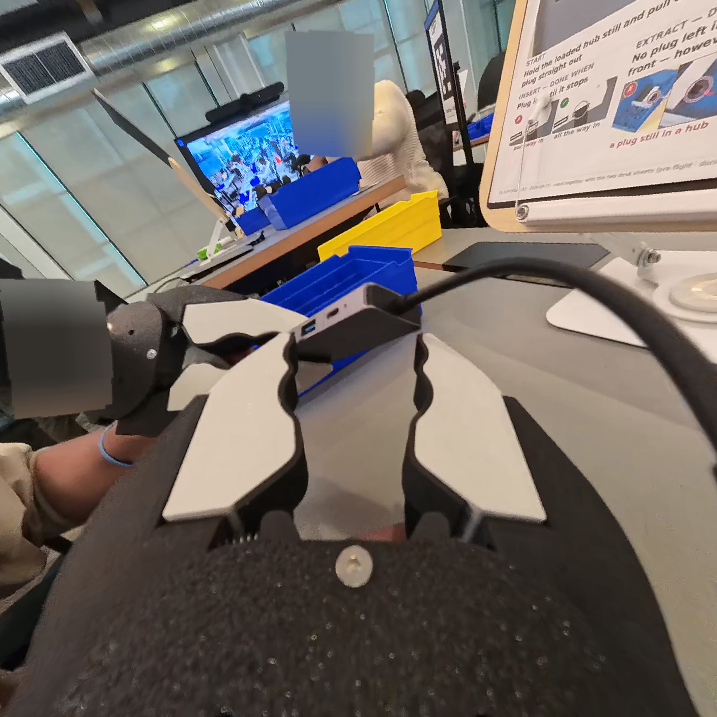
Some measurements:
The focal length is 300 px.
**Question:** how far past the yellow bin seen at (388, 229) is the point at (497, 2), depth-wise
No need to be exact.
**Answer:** roughly 4.13 m

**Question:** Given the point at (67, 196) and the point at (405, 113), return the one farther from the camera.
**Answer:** the point at (67, 196)

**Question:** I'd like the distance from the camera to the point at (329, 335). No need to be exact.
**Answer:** roughly 0.14 m

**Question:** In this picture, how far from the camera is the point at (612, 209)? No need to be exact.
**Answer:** roughly 0.20 m

